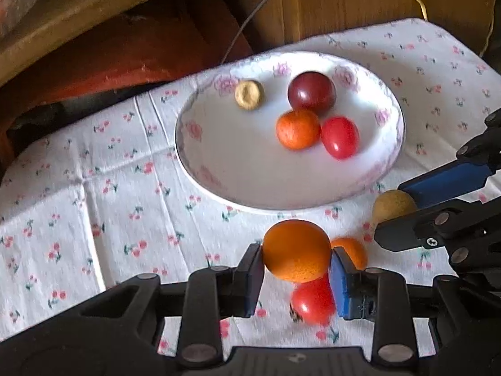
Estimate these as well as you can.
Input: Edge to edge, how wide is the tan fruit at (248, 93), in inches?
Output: My estimate is 1.0 in.
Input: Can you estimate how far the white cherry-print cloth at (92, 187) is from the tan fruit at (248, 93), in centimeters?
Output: Looks like 16.5 cm.
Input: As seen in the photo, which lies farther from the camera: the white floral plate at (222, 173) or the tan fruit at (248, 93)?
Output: The more distant is the tan fruit.
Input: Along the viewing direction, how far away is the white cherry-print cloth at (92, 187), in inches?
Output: Depth: 10.2 in.
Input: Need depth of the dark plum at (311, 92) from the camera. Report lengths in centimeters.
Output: Maybe 27.1 cm.
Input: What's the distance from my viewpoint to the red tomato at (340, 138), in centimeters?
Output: 24.9 cm, roughly.
